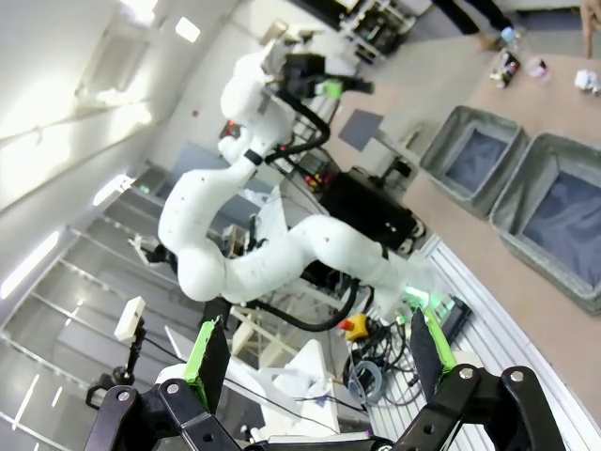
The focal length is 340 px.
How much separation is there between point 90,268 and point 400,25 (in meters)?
5.30

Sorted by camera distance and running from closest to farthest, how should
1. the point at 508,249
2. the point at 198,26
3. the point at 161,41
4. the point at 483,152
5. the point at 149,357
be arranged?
the point at 508,249, the point at 483,152, the point at 149,357, the point at 161,41, the point at 198,26

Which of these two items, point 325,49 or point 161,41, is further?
point 325,49

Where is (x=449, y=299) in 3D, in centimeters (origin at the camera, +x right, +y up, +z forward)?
(39.8, -17.1, 85.2)

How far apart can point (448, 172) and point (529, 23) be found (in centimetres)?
254.0

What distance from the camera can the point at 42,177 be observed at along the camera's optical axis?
7.047ft

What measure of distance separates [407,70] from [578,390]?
4.21 m

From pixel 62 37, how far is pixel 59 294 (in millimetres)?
2274

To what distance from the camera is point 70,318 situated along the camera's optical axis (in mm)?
2565

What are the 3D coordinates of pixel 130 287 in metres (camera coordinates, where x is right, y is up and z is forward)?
(-1.841, -0.565, 3.437)

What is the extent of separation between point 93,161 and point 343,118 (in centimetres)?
263.3

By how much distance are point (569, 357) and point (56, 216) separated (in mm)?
3730

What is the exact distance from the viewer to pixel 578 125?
1.703 ft

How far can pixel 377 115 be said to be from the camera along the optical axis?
6.194ft

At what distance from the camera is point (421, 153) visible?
2.70 metres

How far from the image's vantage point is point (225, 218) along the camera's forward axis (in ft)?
18.41

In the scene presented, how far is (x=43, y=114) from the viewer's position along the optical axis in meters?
1.75

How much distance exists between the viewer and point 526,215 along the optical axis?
56.8 centimetres

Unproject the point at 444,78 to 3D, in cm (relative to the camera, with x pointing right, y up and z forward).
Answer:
(138.4, 149.7, 286.7)

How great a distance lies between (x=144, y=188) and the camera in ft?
17.03

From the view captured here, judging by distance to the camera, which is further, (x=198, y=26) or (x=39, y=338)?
(x=198, y=26)

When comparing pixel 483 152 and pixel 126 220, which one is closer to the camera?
pixel 483 152

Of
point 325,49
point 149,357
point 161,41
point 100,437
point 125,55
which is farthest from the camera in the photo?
point 325,49
